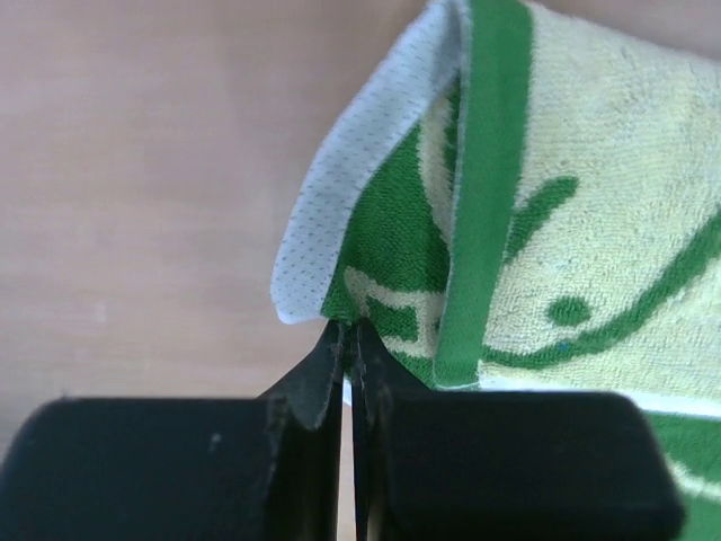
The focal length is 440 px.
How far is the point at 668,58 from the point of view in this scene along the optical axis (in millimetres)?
94

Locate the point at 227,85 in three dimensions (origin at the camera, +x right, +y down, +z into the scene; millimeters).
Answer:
(-35, -49, 116)

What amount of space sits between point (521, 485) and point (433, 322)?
0.102 meters

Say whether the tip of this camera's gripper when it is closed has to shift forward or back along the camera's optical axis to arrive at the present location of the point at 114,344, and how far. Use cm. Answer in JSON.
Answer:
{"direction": "forward", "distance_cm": 2.6}

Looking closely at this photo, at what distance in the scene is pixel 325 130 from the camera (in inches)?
4.64

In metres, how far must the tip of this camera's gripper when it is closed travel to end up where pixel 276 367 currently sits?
0.038

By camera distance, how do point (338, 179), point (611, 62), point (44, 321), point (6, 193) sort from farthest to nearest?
point (44, 321)
point (6, 193)
point (338, 179)
point (611, 62)

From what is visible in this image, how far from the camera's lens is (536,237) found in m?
0.116

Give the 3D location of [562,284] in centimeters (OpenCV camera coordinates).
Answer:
(5.5, 0.3, 12.0)

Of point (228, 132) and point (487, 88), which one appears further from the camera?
point (228, 132)

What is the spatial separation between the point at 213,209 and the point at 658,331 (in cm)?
13.4

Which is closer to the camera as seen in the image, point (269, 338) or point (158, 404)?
point (158, 404)

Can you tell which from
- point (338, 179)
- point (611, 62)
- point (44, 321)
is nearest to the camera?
point (611, 62)

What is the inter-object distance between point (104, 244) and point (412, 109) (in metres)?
0.113

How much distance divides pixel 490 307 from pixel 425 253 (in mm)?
25

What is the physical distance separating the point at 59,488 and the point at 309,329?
0.124 metres

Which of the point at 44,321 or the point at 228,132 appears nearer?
the point at 228,132

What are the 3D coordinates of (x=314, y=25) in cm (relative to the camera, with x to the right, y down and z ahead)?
(-1.1, -5.9, 10.5)

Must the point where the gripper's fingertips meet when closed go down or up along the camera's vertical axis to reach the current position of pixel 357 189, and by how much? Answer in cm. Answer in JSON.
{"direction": "up", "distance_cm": 4.0}

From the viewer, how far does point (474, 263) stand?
11.9 cm

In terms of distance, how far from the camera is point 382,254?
125mm

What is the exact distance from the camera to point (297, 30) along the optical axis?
106mm

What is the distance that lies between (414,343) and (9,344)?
0.574ft

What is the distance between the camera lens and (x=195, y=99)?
0.119m

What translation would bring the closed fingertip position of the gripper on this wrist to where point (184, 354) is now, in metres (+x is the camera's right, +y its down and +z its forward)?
(-0.066, 0.013, 0.022)

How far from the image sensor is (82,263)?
6.16 inches

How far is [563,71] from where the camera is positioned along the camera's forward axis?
9.8 cm
